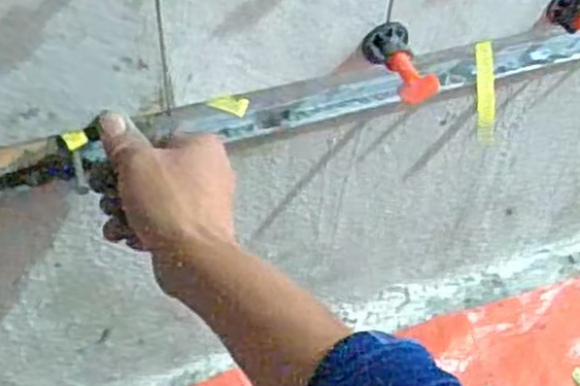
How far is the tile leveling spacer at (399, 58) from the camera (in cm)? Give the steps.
Edge pixels: (375, 27), (423, 102)
Real size: about 5.8 cm
Size in pixels = sqrt((423 - 375)^2 + (102 - 27)^2) = 89 px
Focal length: about 770 px
Depth = focal length * real size / size in pixels = 770 * 5.8 / 89 = 50.2 cm
